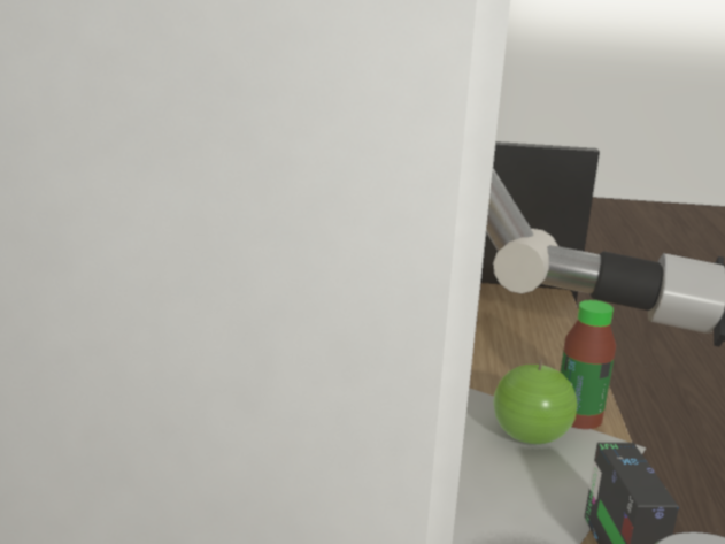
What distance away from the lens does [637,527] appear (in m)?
0.547

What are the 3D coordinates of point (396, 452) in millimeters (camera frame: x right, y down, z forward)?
(11, 57, 257)

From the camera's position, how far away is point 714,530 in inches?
77.94

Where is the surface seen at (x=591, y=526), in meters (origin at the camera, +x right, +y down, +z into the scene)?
(0.175, 0.195, 0.624)

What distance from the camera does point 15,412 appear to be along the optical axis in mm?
263

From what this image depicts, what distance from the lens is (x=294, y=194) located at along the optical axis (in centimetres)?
23.1

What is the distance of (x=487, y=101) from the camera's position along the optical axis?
0.222 meters

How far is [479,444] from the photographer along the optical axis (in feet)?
2.408

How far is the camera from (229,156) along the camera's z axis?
22.9 centimetres

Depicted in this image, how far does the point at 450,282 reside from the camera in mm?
240

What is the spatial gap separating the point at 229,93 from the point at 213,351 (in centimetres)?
7.8

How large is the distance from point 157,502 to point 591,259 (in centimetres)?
63.2

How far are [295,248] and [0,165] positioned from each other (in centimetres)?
8.7
